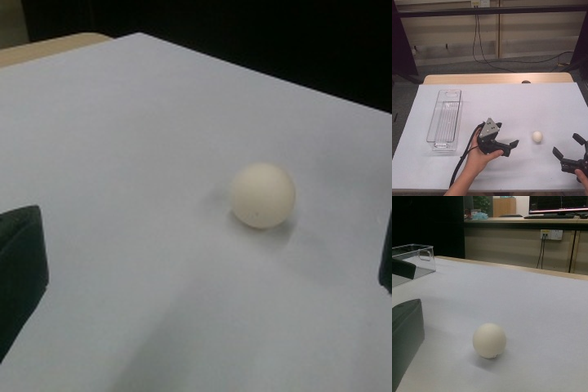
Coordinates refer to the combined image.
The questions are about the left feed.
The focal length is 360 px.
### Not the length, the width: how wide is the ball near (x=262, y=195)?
0.039m

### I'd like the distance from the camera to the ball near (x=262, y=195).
0.206m

